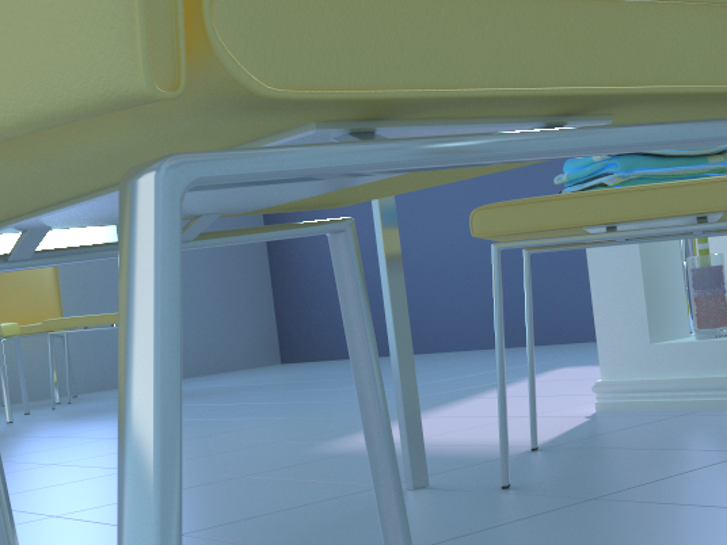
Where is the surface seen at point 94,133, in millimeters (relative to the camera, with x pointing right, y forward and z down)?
(-94, 419, -48)

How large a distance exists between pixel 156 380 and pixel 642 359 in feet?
6.92

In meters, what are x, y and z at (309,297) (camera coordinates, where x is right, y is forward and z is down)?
(-0.31, 6.82, 0.14)

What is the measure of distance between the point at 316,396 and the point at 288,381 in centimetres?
115

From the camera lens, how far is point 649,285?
235 cm

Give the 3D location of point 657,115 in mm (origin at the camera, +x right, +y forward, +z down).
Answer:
(138, 582, -74)

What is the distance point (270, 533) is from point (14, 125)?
3.78 ft

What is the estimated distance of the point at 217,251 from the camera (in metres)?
6.89

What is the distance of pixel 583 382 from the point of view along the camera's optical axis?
3185 mm

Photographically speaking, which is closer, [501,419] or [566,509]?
[566,509]

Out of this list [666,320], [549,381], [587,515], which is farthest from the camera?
[549,381]

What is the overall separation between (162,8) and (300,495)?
4.82 feet

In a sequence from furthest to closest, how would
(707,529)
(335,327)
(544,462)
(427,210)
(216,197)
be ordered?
(335,327), (427,210), (544,462), (707,529), (216,197)

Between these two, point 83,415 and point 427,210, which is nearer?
point 83,415

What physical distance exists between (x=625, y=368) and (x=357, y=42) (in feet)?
6.79

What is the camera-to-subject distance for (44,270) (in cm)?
590

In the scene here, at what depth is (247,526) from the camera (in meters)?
1.54

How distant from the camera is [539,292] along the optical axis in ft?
18.0

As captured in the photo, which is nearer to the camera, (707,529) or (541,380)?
(707,529)

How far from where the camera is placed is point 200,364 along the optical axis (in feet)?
22.1

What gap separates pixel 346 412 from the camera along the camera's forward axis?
3.12 metres

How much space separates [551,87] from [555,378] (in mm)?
3043

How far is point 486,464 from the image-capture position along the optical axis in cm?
187
